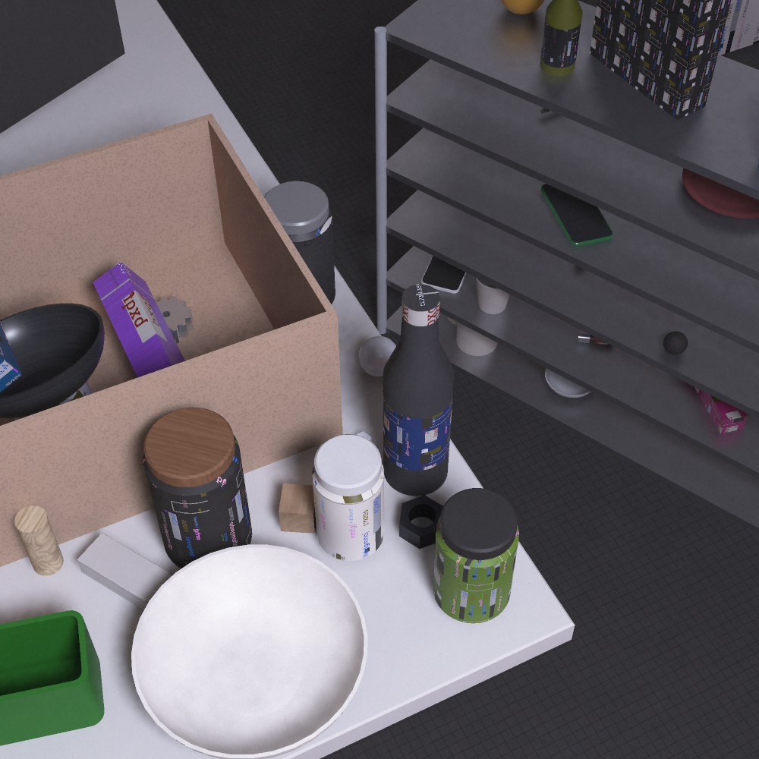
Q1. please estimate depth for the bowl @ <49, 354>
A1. ~113.1 cm

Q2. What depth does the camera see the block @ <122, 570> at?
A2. ~105.5 cm

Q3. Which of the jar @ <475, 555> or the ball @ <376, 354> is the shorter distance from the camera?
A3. The jar

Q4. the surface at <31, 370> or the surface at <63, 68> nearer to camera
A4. The surface at <31, 370>

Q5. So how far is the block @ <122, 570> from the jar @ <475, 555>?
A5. ~31.0 cm

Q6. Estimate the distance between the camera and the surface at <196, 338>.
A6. ~125.0 cm

